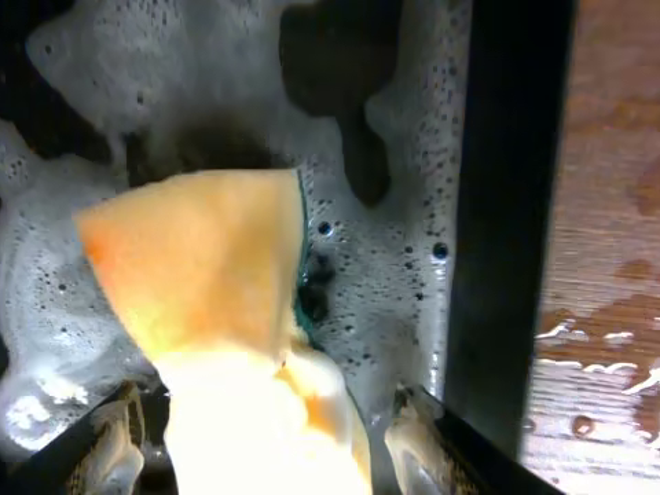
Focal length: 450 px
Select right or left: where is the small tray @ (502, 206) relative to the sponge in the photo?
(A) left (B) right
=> (B) right
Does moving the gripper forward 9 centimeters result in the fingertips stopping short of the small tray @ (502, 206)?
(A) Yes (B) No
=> (B) No
